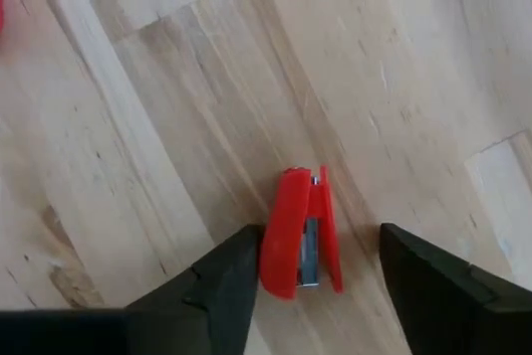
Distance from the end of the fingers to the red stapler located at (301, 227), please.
About 0.018 m from the red stapler located at (301, 227).
